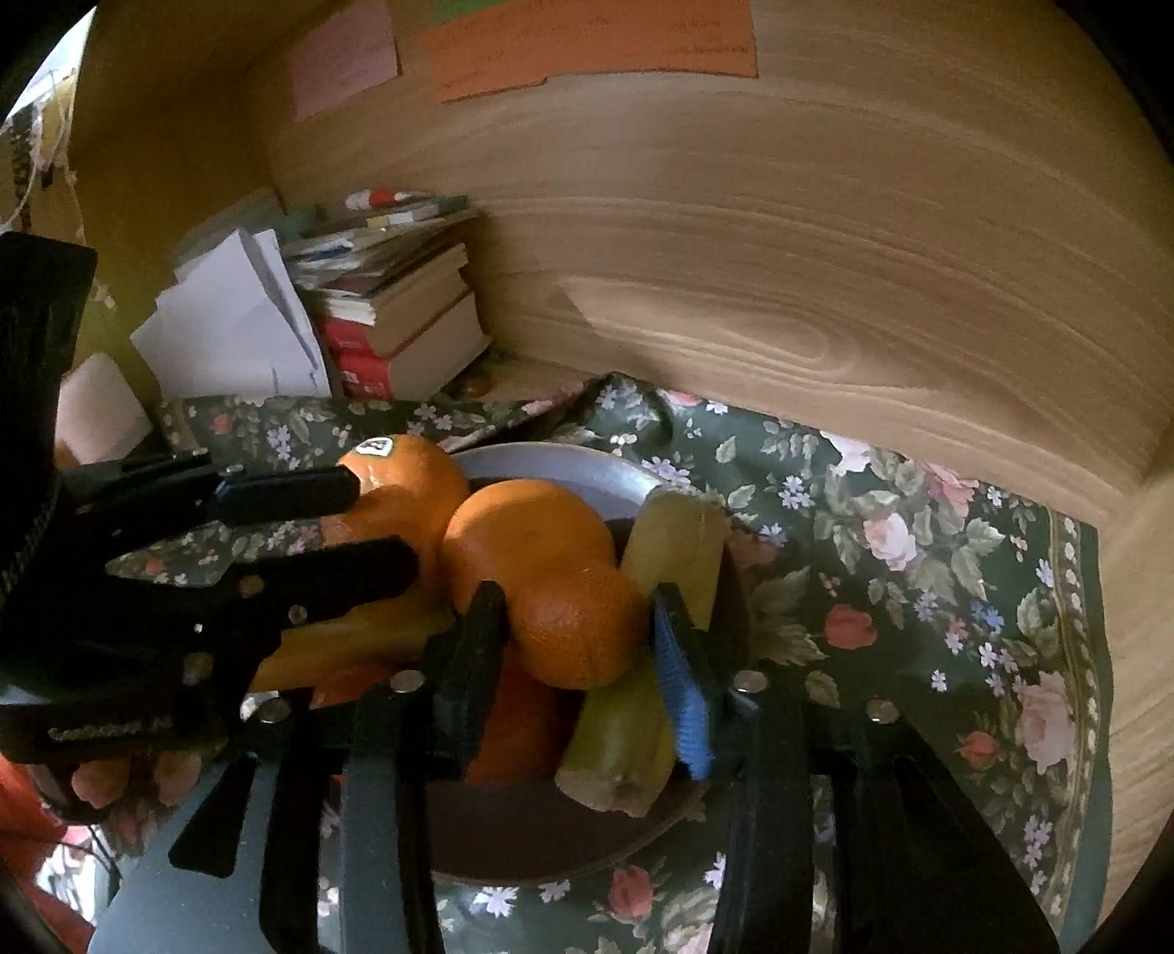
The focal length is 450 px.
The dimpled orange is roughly 34 mm across.
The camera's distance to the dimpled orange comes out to 104 mm.
